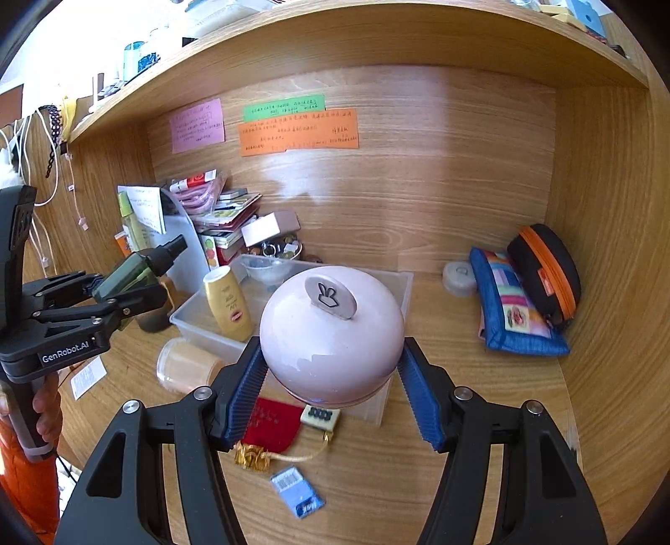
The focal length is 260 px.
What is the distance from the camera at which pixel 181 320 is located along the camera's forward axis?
27.7cm

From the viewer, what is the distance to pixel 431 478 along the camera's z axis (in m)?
0.165

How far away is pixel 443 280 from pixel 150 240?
20.99 inches

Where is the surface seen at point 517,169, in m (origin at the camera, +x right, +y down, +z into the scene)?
(0.279, -0.162, 0.287)

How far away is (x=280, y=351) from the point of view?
90 millimetres

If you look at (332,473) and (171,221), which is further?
(171,221)

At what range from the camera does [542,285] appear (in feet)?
0.742

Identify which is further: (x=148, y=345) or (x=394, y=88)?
(x=148, y=345)

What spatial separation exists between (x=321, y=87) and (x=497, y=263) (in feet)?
1.185

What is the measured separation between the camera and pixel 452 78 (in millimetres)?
247

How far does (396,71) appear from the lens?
0.868 ft

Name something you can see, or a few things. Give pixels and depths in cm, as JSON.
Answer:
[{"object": "round pink brush", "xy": [331, 336], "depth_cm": 8.8}, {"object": "red pouch", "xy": [272, 424], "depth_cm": 21.2}, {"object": "blue card", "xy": [297, 493], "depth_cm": 16.0}, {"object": "yellow lotion bottle", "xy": [228, 306], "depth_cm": 29.4}]

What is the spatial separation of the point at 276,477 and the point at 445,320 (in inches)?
11.29

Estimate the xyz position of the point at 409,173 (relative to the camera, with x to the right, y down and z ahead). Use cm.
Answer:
(11.7, -15.6, 35.0)

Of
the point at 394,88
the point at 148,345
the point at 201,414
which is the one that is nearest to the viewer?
the point at 201,414

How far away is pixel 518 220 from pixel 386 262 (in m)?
0.242

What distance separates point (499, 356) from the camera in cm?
26.6

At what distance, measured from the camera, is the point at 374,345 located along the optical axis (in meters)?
0.090
